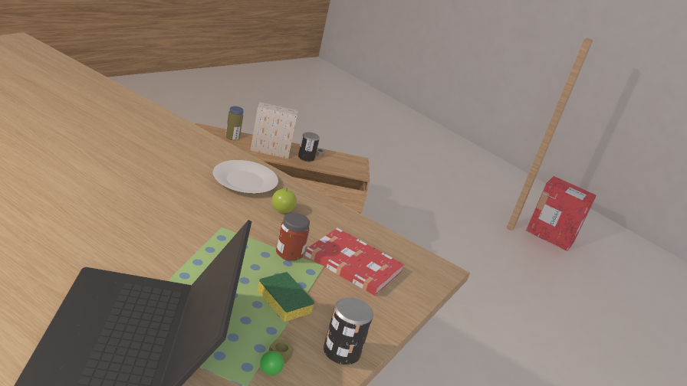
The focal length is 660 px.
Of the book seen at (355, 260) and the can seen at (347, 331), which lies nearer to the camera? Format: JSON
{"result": "can"}
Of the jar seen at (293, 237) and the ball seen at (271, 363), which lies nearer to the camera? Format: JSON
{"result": "ball"}
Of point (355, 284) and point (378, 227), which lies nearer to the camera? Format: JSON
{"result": "point (355, 284)"}
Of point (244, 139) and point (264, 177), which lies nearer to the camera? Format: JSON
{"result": "point (264, 177)"}
